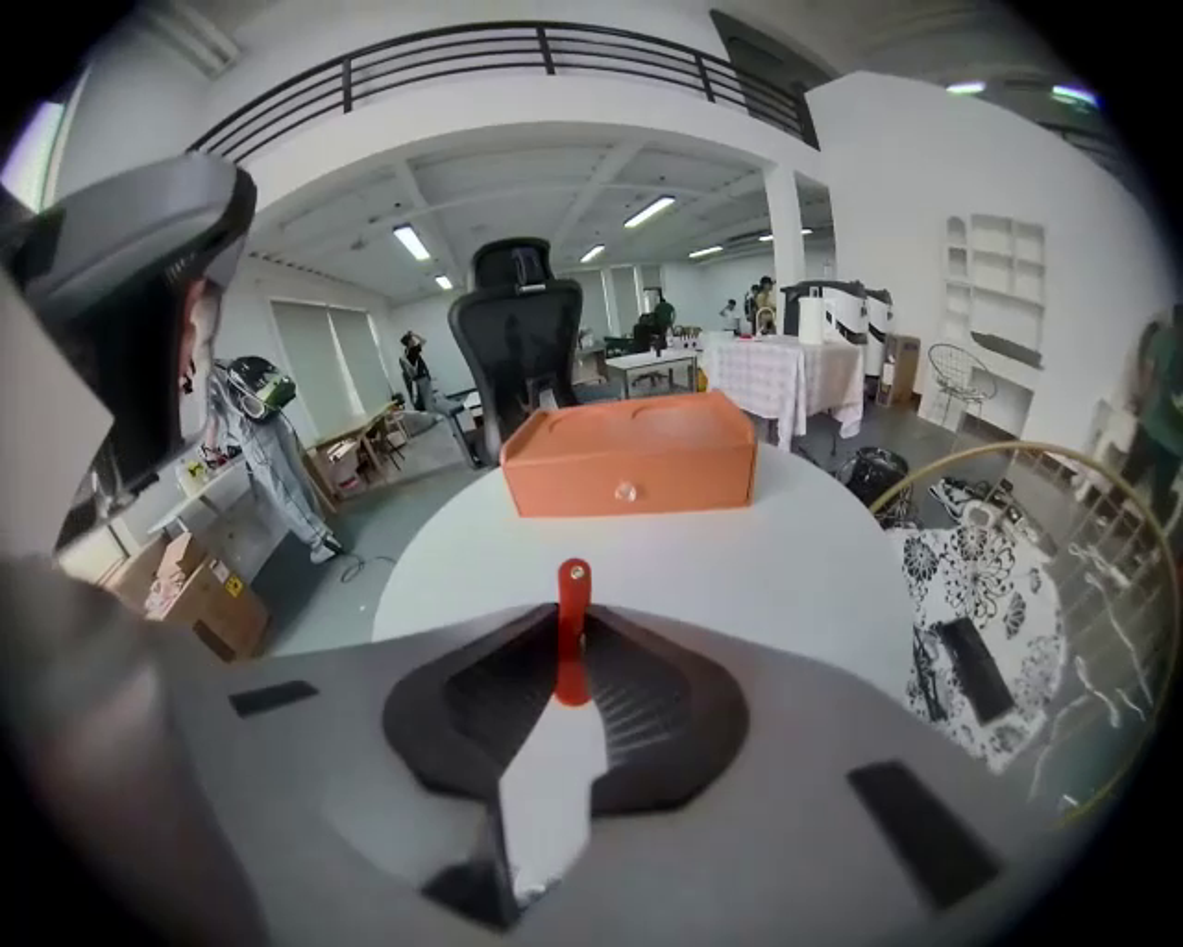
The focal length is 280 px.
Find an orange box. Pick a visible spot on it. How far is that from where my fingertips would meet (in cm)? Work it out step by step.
Where the fingertips would meet: pixel (566, 602), depth ≈ 10.7 cm
Orange box: pixel (631, 457), depth ≈ 23.8 cm
Forward = object depth - fingertip depth = 23.8 - 10.7 = 13.1 cm
Right of the fingertips ≈ 4.8 cm
Down from the fingertips ≈ -6.5 cm
Total distance = √(forward² + right² + down²) = √(13.1² + 4.8² + (-6.5)²) = 15.4 cm
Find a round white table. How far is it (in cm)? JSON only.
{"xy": [758, 555], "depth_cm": 19.2}
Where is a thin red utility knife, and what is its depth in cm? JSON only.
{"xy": [573, 635], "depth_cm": 9.8}
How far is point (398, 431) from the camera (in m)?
4.035
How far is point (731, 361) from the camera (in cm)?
133.4
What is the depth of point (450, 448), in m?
3.332
